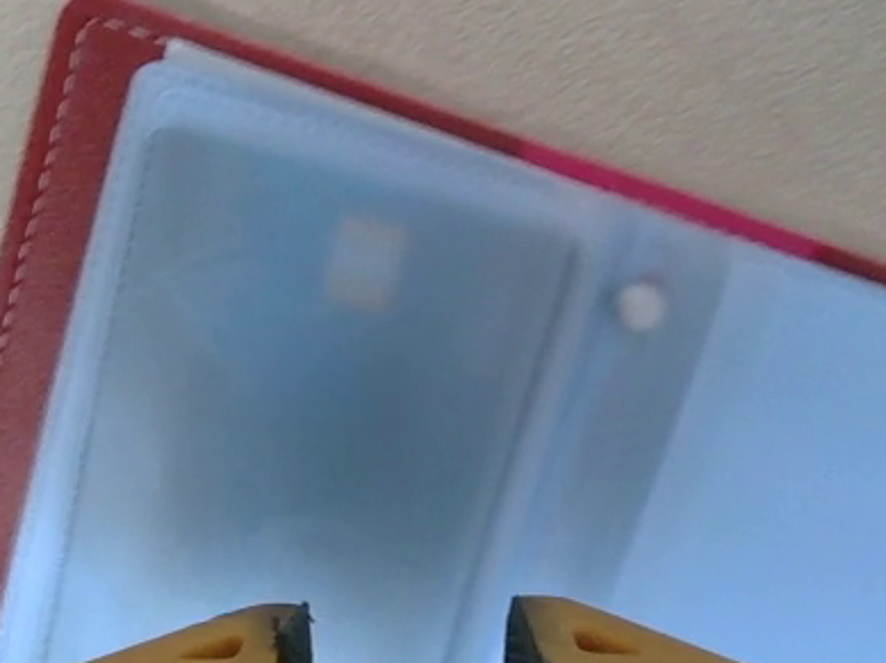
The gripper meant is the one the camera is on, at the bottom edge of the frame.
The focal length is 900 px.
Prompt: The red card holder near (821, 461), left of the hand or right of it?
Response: Right.

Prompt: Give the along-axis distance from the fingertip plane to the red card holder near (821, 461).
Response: Approx. 4.0 cm.

